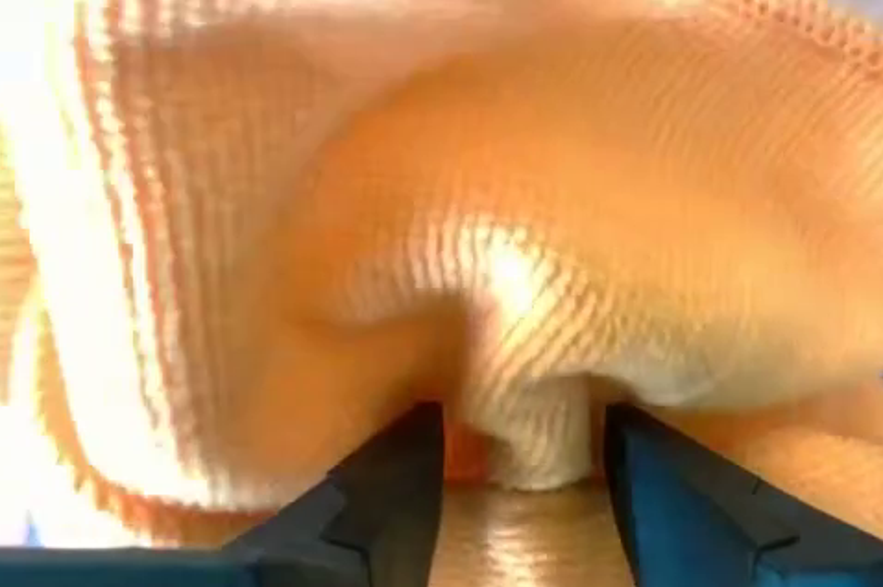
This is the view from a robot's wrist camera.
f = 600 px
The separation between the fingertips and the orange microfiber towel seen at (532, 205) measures 1.8 inches.
